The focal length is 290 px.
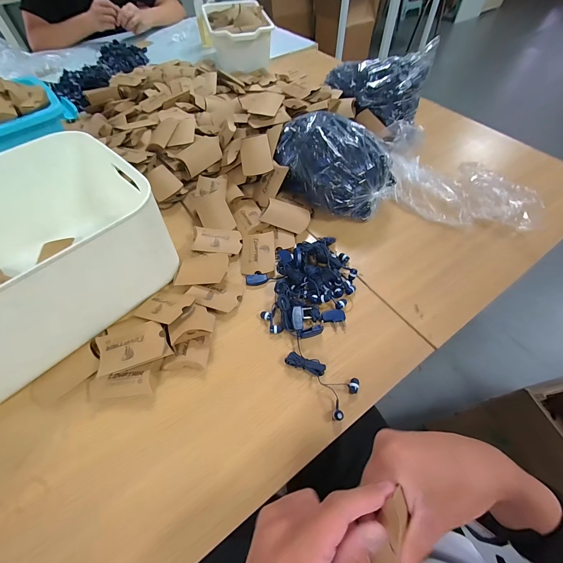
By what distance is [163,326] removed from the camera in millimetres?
402

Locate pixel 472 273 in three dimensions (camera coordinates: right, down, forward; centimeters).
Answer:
(34.5, -1.4, 51.7)

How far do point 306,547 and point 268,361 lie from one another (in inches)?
8.98

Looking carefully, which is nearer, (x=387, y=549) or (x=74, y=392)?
(x=387, y=549)

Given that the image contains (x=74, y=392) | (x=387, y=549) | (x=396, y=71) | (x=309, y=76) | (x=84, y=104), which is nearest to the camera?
(x=387, y=549)

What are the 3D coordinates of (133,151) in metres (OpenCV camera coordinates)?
(-0.312, -0.273, 0.603)

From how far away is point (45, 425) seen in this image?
0.36 metres

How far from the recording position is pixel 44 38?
121.7cm

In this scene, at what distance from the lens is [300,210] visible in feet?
1.74

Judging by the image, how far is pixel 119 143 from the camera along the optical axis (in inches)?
23.73

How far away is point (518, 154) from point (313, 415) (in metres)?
0.88

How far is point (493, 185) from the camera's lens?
1.782ft

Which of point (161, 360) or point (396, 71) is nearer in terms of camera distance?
point (161, 360)

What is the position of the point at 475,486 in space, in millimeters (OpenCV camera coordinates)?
(150, 159, 222)

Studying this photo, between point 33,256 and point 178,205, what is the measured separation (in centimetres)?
27.4

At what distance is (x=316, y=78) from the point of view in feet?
3.11

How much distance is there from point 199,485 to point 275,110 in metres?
0.66

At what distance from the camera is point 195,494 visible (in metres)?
0.33

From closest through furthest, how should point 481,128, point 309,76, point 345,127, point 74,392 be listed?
1. point 74,392
2. point 345,127
3. point 481,128
4. point 309,76

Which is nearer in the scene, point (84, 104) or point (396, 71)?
point (396, 71)

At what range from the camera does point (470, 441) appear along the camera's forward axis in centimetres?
25.9

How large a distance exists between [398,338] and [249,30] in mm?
1017

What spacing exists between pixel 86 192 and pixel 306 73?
81.5 centimetres
